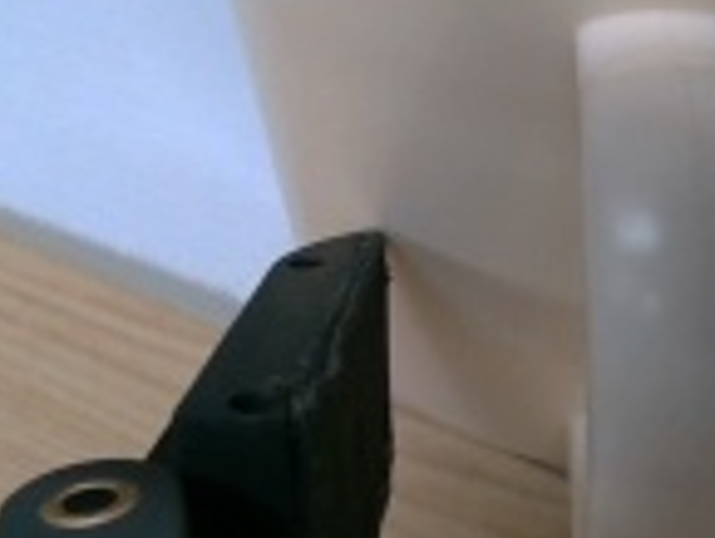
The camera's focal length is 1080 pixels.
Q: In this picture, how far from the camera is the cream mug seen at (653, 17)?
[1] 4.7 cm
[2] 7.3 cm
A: [2] 7.3 cm
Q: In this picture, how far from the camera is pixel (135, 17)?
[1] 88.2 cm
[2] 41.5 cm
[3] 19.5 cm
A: [3] 19.5 cm
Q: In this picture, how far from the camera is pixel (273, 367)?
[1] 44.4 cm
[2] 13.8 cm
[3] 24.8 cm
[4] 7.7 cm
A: [4] 7.7 cm
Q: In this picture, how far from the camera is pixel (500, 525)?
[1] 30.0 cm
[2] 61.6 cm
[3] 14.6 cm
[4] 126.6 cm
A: [3] 14.6 cm
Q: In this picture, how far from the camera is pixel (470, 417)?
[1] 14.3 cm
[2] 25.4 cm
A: [1] 14.3 cm
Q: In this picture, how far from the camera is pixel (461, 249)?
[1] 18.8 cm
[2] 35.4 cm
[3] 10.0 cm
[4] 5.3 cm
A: [3] 10.0 cm
